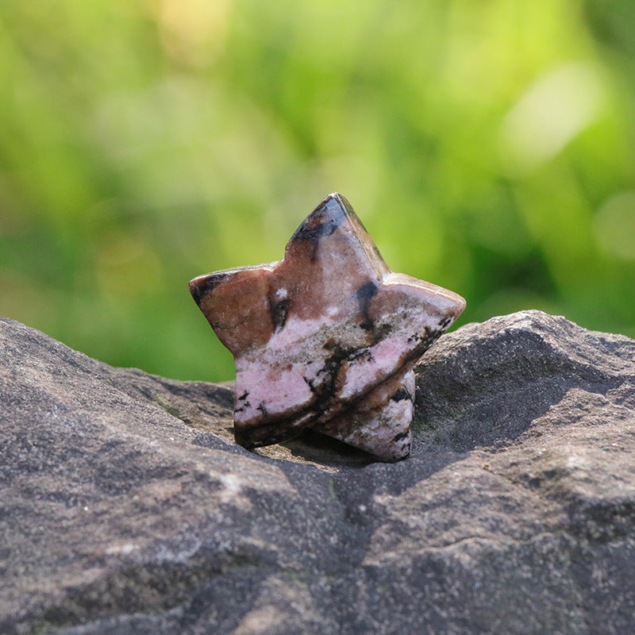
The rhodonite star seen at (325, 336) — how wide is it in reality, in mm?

25 mm.

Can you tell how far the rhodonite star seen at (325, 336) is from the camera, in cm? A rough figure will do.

12 cm.

